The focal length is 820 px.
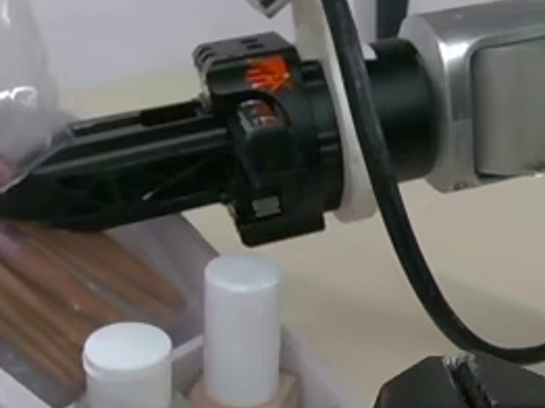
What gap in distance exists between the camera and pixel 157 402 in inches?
8.80

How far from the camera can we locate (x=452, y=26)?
270 mm

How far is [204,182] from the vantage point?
268mm

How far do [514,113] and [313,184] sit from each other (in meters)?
0.07

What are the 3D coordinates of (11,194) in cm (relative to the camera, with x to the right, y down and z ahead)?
(-7.6, -0.2, 25.7)

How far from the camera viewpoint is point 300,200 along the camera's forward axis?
268 millimetres

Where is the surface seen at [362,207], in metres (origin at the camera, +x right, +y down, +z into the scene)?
(0.031, 0.001, 0.273)

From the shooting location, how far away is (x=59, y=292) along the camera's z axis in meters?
0.26

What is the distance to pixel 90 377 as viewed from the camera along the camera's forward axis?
219mm

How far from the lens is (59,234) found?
10.57 inches

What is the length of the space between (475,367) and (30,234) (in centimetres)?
20.4

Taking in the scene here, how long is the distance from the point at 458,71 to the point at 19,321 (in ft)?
0.51

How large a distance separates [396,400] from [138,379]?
151 millimetres

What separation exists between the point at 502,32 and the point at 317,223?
8.5 cm

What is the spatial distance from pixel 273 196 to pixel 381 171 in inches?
1.68

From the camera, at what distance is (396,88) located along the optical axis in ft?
0.89

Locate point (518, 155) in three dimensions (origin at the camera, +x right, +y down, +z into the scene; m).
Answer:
(0.081, -0.017, 0.267)

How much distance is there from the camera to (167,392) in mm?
226
